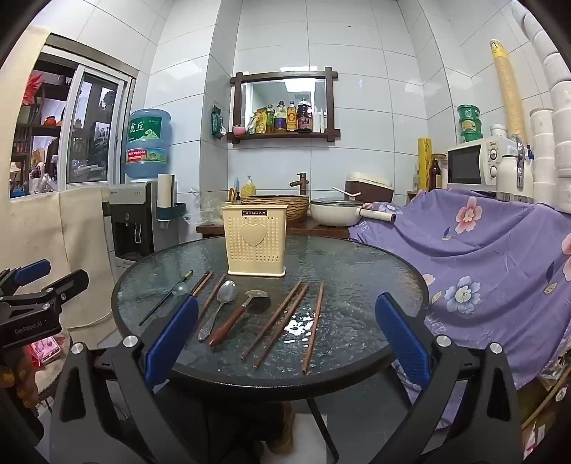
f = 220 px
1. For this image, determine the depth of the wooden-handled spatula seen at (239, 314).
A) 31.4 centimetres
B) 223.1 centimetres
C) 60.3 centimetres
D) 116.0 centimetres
A) 31.4 centimetres
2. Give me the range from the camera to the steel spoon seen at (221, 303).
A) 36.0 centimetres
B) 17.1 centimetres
A) 36.0 centimetres
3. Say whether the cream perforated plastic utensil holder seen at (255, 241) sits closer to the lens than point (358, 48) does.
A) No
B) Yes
B) Yes
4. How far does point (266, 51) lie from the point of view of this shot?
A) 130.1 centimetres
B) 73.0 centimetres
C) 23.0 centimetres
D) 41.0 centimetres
A) 130.1 centimetres
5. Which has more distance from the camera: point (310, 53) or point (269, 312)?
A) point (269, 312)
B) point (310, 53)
B) point (310, 53)
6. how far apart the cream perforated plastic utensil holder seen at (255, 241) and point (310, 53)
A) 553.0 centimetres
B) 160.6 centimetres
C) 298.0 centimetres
B) 160.6 centimetres
